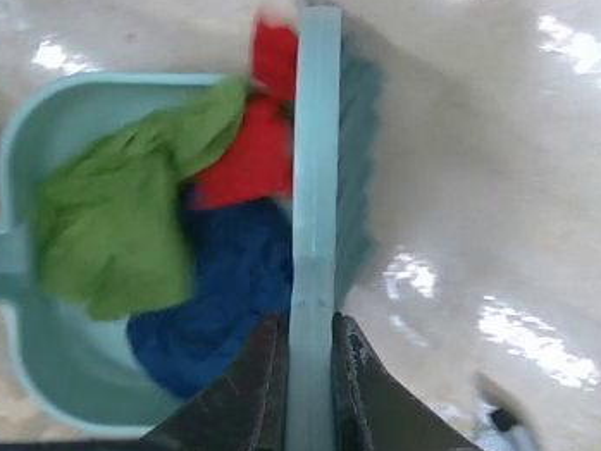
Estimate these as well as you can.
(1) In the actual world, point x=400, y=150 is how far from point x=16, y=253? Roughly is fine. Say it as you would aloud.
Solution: fifteen centimetres
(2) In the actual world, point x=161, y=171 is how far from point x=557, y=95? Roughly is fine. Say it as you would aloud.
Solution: fourteen centimetres
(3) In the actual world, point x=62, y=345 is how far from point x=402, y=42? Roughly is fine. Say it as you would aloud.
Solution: eighteen centimetres
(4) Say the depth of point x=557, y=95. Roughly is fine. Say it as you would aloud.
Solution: twenty-three centimetres
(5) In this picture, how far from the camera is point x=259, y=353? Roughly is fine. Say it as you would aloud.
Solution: twelve centimetres
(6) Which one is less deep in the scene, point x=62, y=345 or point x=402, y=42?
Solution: point x=402, y=42
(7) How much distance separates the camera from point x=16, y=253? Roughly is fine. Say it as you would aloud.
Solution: twenty-five centimetres
